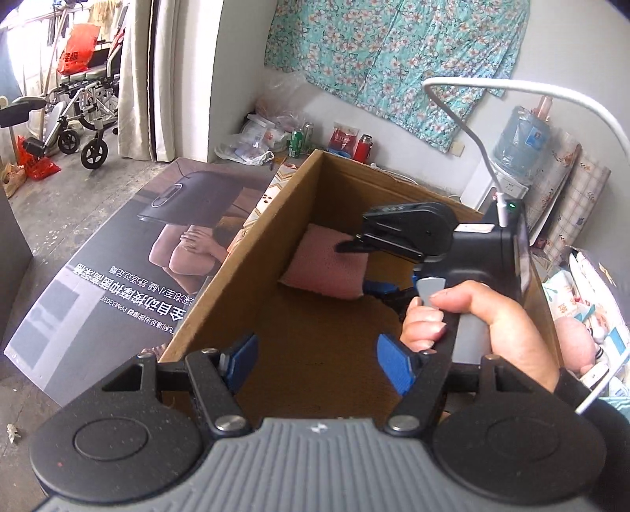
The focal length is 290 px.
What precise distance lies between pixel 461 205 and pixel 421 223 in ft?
0.532

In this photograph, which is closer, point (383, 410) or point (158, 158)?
point (383, 410)

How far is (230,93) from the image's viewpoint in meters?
1.303

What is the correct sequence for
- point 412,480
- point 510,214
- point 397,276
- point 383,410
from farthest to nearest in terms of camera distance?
point 397,276 > point 383,410 > point 510,214 > point 412,480

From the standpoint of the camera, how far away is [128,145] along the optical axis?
47.85 inches

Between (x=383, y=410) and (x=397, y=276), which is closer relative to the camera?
(x=383, y=410)

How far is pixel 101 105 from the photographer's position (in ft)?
3.415

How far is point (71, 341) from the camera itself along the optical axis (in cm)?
25.8

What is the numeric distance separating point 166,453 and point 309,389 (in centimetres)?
22.5

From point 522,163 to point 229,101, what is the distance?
5.327 ft

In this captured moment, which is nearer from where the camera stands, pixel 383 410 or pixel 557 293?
pixel 383 410

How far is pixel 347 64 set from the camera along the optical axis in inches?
54.86

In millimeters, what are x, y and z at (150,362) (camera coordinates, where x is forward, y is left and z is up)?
(83, 55, -31)

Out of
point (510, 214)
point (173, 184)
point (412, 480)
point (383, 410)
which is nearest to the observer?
point (412, 480)

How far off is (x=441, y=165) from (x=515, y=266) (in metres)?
1.722

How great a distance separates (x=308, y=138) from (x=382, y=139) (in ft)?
1.485

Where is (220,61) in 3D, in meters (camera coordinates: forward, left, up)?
(1.070, 0.456, 0.962)

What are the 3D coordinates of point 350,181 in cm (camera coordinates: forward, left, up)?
(35.7, -3.9, 10.9)

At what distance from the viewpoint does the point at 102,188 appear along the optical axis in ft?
3.545

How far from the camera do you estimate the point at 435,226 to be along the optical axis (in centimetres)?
21.6

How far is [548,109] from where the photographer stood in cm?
103.3

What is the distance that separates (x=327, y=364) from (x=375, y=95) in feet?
5.406

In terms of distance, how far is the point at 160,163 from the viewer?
1.331 meters
